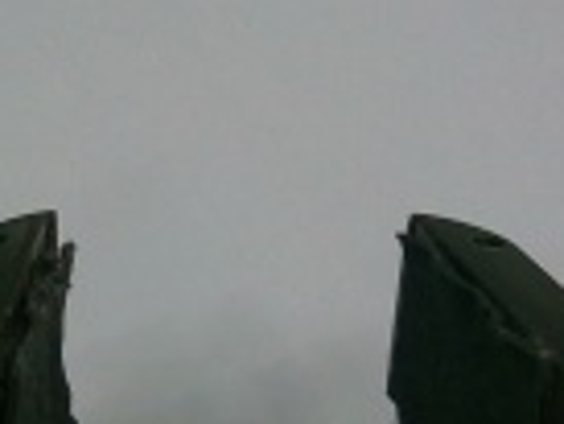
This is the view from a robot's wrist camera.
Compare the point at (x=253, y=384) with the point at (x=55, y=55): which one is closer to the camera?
The point at (x=253, y=384).
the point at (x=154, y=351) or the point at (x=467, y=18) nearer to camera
The point at (x=154, y=351).
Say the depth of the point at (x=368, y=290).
18.5 centimetres.
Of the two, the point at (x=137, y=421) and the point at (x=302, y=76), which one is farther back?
The point at (x=302, y=76).
